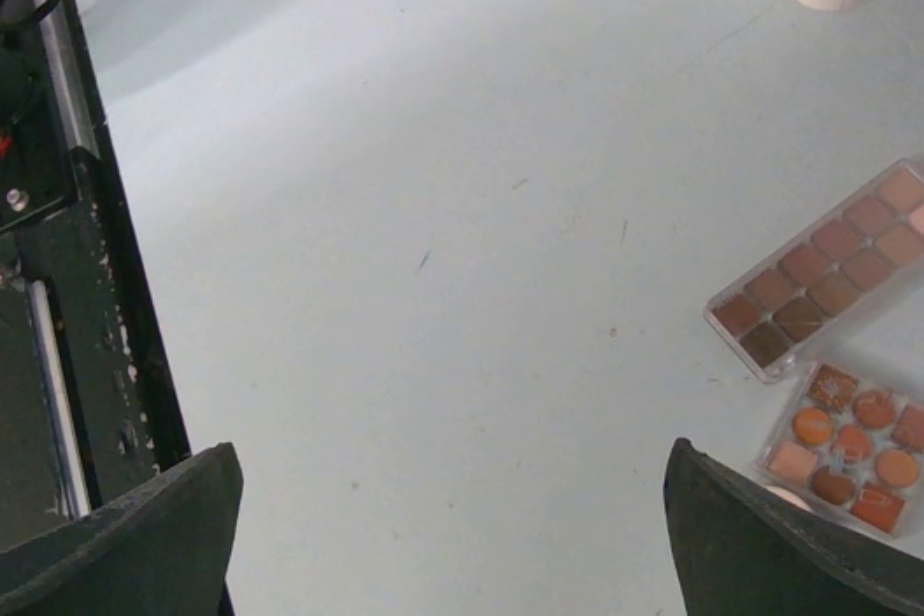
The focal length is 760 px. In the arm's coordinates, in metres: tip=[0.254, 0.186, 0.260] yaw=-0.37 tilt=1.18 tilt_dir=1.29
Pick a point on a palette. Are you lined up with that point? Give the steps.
Palette: at (886, 234)
Going straight down, the gripper lands at: (553, 543)
Gap right in the picture ≈ 0.175 m
Gap up in the picture ≈ 0.151 m
Picture right, in the arm's axes = (cos(yaw), sin(yaw)) = (cos(-0.37), sin(-0.37)) = (0.932, -0.362)
Picture up, in the arm's axes = (-sin(yaw), cos(yaw)) = (0.362, 0.932)
Move = gap right * picture right + gap up * picture up = 0.175 * (0.932, -0.362) + 0.151 * (0.362, 0.932) = (0.218, 0.077) m
Goal = tip + move = (0.254, 0.186) + (0.218, 0.077) = (0.472, 0.263) m
Distance to move = sqrt(0.218^2 + 0.077^2) = 0.231 m
Lined up (within 0.02 m)? 0.231 >= 0.02, so no
